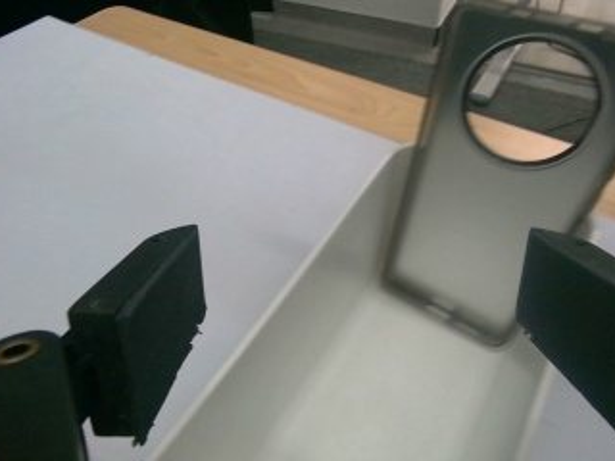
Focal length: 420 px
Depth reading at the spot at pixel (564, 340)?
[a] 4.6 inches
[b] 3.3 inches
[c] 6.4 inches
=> b
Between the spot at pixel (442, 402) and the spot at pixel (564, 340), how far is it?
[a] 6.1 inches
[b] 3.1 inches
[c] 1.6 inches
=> a
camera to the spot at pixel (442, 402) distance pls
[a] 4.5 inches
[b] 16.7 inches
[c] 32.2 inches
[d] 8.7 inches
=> d
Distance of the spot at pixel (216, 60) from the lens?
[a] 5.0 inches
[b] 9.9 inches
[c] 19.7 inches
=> c
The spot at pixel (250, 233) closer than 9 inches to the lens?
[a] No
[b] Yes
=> a
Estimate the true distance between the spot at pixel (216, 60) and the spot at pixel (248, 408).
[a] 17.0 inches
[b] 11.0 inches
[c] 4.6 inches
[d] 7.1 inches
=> a
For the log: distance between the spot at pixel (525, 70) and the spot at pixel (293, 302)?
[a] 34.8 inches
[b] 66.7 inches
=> b
